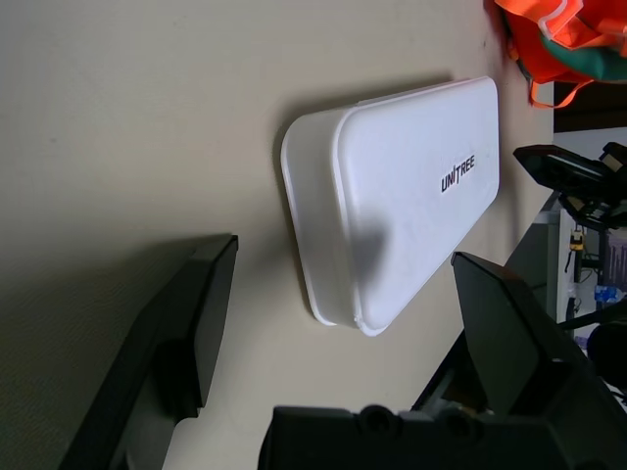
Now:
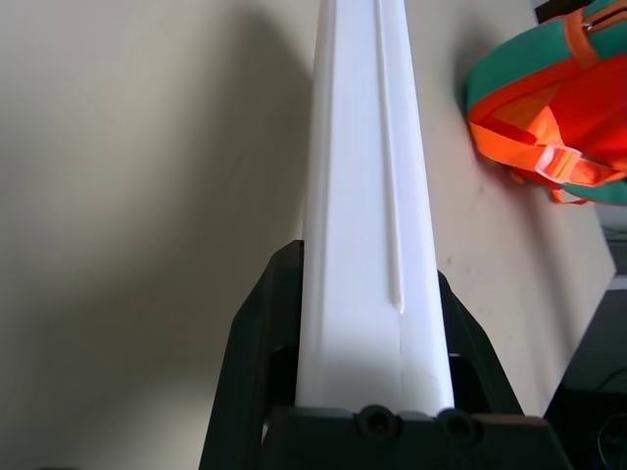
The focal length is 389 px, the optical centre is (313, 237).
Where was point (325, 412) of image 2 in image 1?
on the gripper
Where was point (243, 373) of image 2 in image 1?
on the gripper
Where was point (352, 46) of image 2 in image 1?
out of view
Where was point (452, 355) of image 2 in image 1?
on the gripper
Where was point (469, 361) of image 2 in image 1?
on the gripper
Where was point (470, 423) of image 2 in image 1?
on the gripper
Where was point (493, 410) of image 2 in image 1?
on the gripper
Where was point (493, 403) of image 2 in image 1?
on the gripper
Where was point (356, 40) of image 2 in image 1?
out of view
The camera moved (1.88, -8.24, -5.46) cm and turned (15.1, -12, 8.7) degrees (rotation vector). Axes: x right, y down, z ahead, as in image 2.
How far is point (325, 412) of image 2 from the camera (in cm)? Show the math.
Match in image 1: it moves with the camera, so can't triangulate
Estimated depth ≈ 6.4 cm
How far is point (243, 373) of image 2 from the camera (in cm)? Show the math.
Match in image 1: it moves with the camera, so can't triangulate
Estimated depth ≈ 7.5 cm
